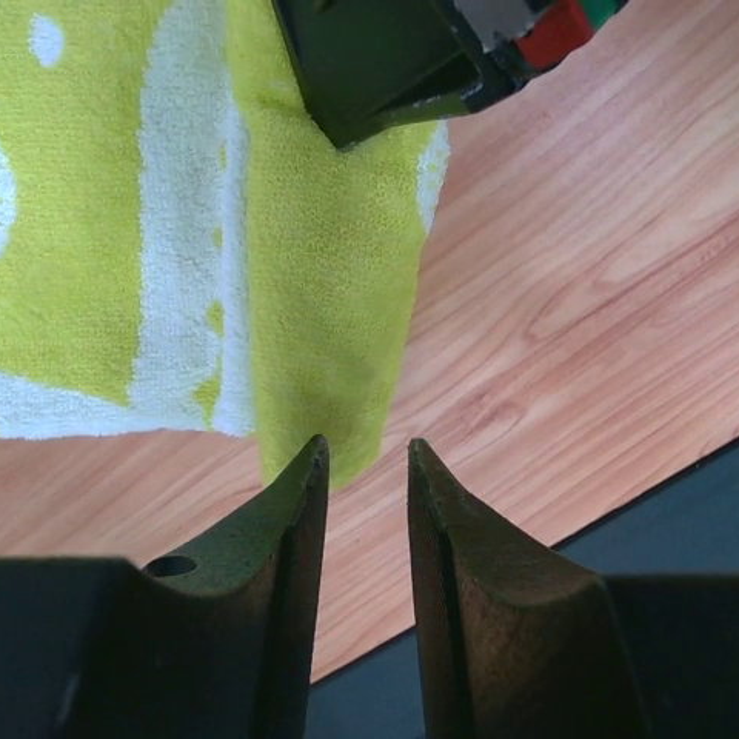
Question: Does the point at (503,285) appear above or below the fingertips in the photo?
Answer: above

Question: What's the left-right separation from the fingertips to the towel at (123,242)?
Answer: left 0.063 m

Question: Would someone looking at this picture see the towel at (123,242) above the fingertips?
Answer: yes

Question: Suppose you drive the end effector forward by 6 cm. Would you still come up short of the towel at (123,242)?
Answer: no

